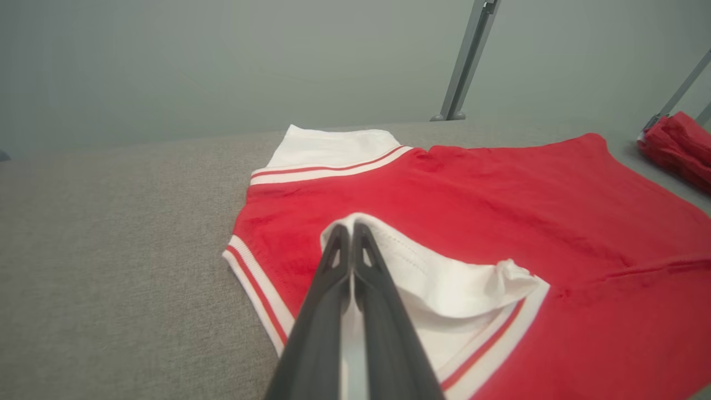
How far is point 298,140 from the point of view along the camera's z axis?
29.6cm

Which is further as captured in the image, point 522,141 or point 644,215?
point 522,141

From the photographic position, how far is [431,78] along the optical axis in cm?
65.2

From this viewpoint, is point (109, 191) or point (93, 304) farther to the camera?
point (109, 191)

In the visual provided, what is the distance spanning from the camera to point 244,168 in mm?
252

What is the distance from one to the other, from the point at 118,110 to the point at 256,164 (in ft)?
1.421

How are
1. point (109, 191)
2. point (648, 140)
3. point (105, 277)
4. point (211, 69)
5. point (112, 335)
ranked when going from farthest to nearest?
point (211, 69) > point (648, 140) > point (109, 191) > point (105, 277) > point (112, 335)

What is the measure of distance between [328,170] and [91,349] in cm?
18.1

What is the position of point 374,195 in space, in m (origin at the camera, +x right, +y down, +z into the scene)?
(0.016, 0.001, 0.222)

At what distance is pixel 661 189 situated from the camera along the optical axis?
27.5cm

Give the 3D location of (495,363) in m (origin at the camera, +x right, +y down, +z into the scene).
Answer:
(0.068, 0.082, 0.130)

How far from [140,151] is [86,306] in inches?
7.18

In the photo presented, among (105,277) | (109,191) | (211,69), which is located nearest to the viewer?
(105,277)

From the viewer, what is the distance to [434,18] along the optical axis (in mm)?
560

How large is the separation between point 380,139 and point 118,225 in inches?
9.32

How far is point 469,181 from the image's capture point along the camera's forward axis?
0.252 metres

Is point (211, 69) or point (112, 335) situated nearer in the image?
point (112, 335)

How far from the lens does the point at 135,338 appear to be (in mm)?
132

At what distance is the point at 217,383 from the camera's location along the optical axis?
0.400 ft

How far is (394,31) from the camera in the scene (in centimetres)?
55.4

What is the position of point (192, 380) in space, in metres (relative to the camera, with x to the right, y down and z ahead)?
(-0.073, 0.084, 0.121)

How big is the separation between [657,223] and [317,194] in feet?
0.968
